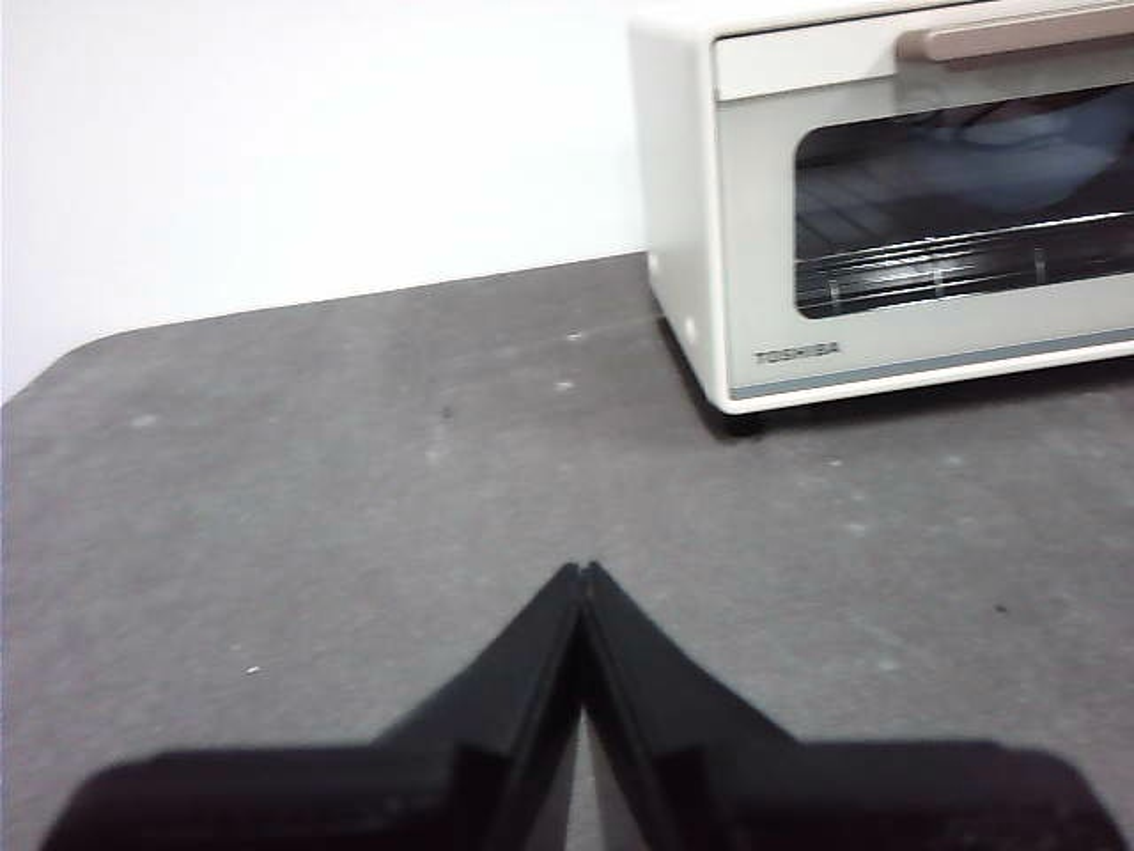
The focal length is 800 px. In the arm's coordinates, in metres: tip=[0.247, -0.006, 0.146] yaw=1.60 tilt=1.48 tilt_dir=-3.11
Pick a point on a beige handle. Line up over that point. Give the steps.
Beige handle: at (975, 39)
Spot straight below the gripper: below the image
Error right in the image ≈ 0.158 m
Error up in the image ≈ 0.241 m
Image right, in the arm's axes = (cos(yaw), sin(yaw)) = (cos(1.60), sin(1.60)) = (-0.029, 1.000)
Image up, in the arm's axes = (-sin(yaw), cos(yaw)) = (-1.000, -0.029)
Move = error right · image right + error up · image up = 0.158 · (-0.029, 1.000) + 0.241 · (-1.000, -0.029) = (-0.246, 0.151) m
New position = tip + move = (0.247, -0.006) + (-0.246, 0.151) = (0.001, 0.145) m
Length of the move = √((-0.246)² + 0.151²) = 0.289 m
Lined up to begin with (within 0.02 m)? 0.289 ≥ 0.02, so no
